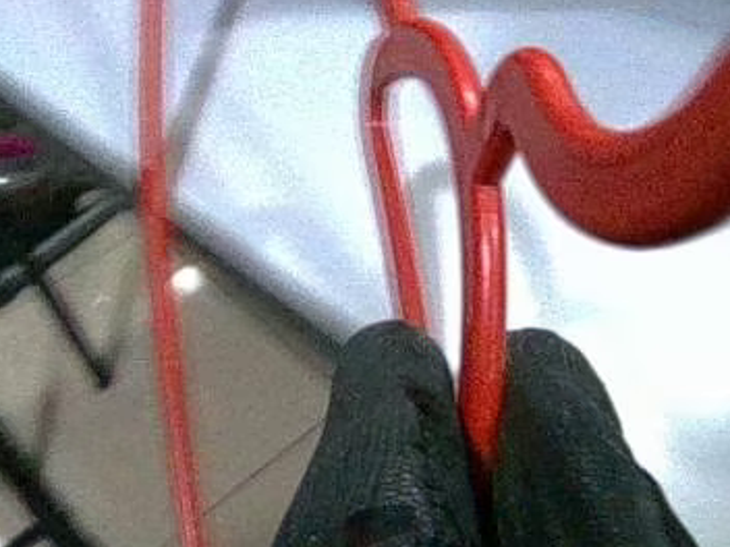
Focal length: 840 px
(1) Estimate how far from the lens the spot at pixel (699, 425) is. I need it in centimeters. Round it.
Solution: Roughly 11 centimeters.
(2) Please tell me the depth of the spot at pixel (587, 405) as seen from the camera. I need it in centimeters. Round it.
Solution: I'd say 8 centimeters.
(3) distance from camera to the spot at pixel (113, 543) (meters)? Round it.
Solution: About 0.95 meters.
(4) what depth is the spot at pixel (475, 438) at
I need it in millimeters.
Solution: Roughly 81 millimeters.
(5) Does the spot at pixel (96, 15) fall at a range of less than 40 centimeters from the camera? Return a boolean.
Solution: true
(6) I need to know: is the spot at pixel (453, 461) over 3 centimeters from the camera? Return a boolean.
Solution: true
